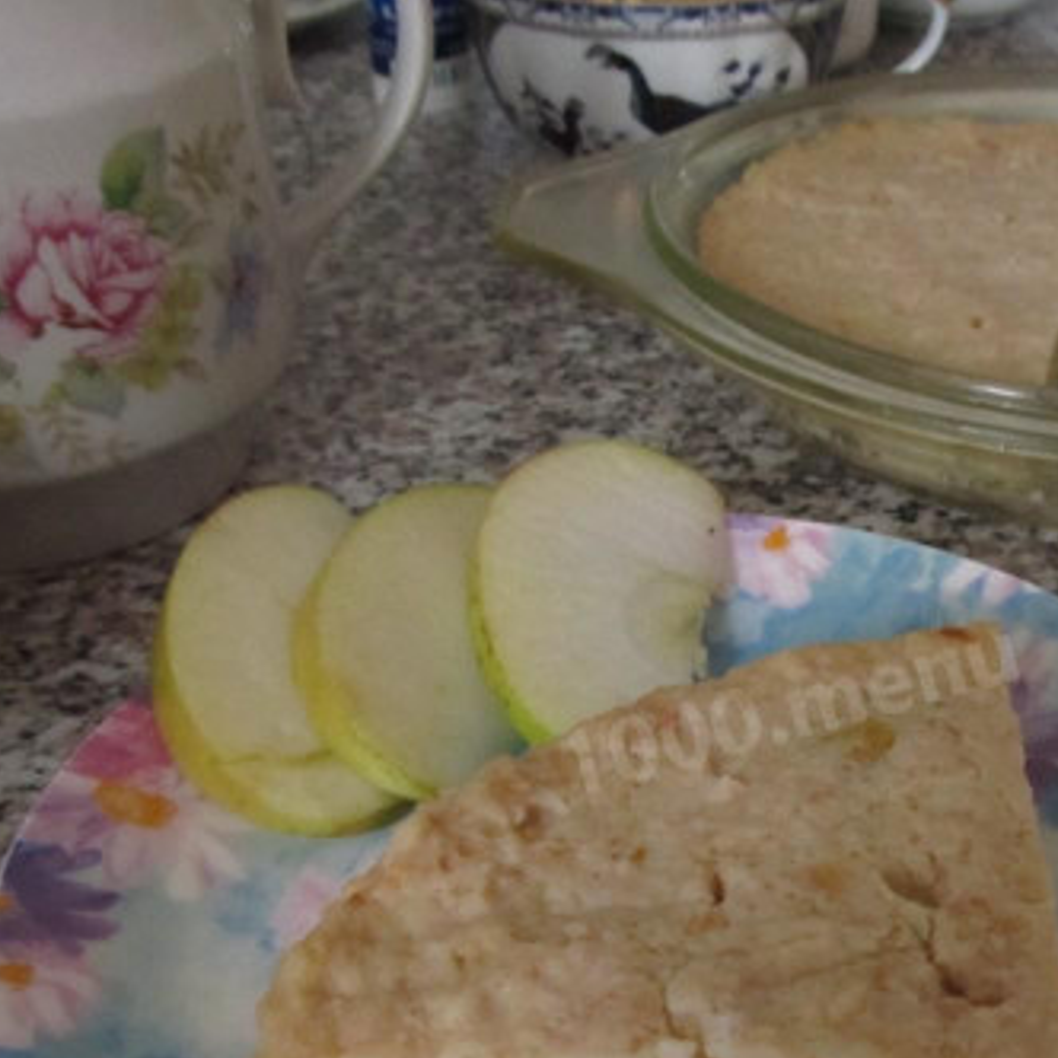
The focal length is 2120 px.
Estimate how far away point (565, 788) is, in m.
0.352
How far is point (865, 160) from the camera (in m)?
0.581
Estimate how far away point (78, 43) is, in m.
0.376
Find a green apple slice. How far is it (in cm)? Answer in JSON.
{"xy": [253, 667], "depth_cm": 37.9}
